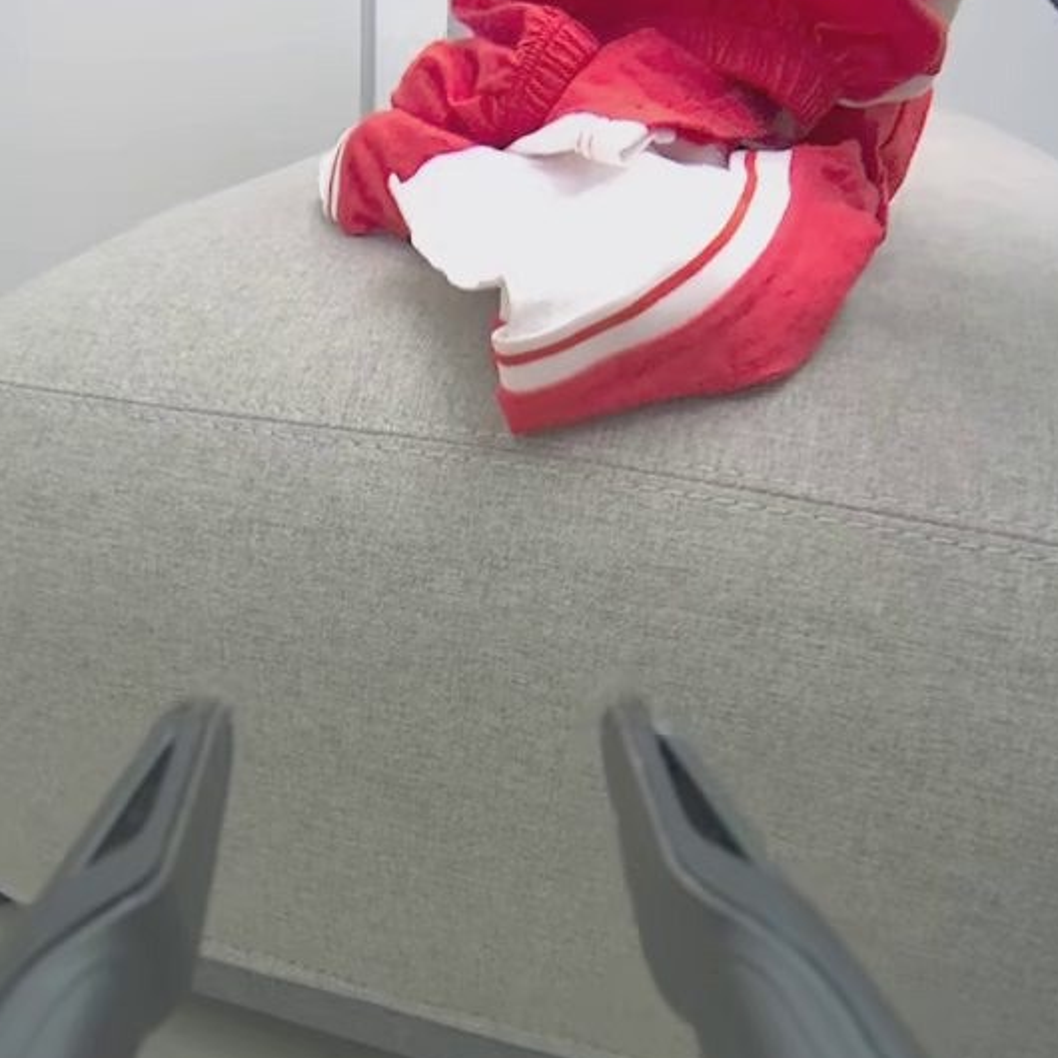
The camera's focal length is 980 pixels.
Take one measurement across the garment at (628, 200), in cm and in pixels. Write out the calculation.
Real size ≈ 19.8 cm
Edges: (324, 200), (889, 200)
Size in pixels = 889 - 324 = 565 px
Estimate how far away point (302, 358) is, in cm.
30.2
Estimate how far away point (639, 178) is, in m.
0.271
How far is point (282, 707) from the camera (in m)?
0.307
